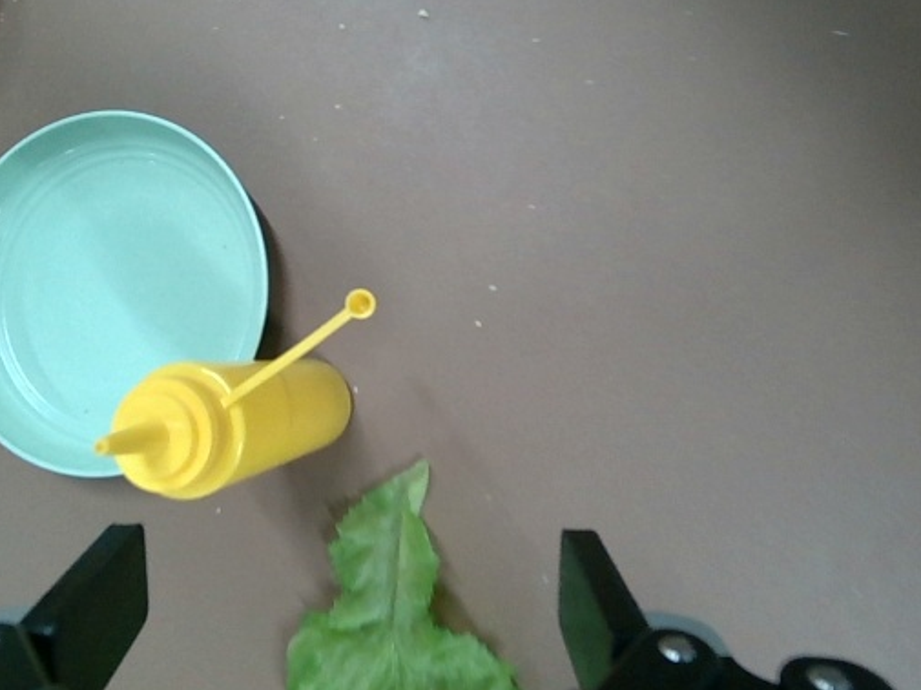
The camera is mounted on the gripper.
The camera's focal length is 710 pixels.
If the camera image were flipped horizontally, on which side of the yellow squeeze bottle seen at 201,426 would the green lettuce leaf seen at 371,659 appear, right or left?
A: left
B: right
A
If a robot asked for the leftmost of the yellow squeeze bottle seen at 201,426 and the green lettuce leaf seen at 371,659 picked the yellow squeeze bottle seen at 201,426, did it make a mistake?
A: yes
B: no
B
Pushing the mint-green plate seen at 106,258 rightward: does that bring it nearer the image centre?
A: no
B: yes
B
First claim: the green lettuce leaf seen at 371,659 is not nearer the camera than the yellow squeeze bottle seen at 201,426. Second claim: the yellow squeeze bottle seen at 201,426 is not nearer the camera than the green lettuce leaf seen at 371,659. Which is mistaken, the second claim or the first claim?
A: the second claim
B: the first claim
A
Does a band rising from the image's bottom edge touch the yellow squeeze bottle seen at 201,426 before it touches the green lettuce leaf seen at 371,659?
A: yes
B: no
B
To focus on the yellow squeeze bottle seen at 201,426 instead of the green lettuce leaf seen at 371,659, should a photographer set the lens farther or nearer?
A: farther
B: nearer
B
